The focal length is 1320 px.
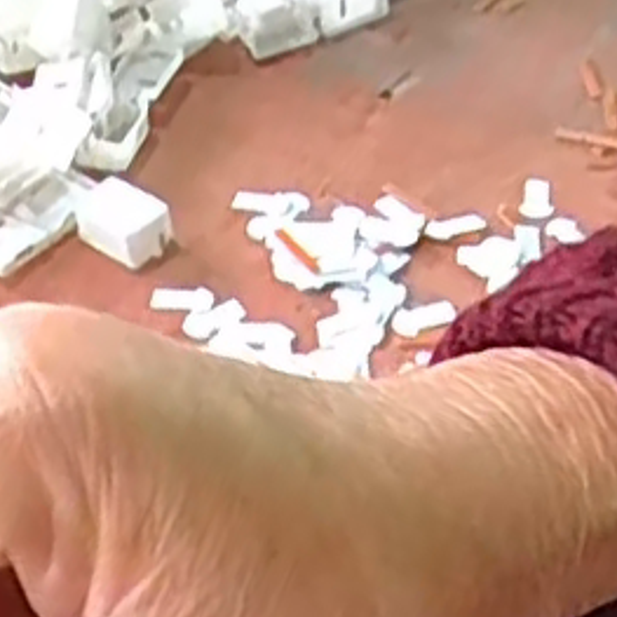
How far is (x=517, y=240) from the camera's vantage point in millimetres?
384

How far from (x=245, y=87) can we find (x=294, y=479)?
0.287m

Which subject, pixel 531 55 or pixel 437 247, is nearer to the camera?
pixel 437 247

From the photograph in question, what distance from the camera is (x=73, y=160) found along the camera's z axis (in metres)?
0.410

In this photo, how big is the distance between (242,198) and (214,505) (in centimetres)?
24.0

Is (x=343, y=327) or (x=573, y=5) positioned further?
(x=573, y=5)

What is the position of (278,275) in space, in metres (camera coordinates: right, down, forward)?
(-0.009, -0.009, 0.379)

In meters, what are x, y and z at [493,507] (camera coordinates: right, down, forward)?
(0.027, 0.029, 0.192)

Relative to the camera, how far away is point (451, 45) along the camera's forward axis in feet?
1.524

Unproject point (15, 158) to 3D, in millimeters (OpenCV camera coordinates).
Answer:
(-89, -46, 398)

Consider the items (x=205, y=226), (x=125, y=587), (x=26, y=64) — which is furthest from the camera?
(x=26, y=64)

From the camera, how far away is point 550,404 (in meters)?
0.211

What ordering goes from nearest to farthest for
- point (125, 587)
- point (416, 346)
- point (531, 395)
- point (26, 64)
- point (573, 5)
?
point (125, 587), point (531, 395), point (416, 346), point (26, 64), point (573, 5)

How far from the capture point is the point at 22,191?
397 millimetres

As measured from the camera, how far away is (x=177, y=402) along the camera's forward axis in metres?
0.177

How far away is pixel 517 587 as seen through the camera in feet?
0.635

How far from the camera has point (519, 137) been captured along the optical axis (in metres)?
0.424

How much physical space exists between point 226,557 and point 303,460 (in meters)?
0.018

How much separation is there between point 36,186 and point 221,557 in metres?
0.249

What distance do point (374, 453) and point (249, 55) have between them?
0.952ft

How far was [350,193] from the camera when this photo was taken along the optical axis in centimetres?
40.8

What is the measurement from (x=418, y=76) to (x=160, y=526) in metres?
0.305
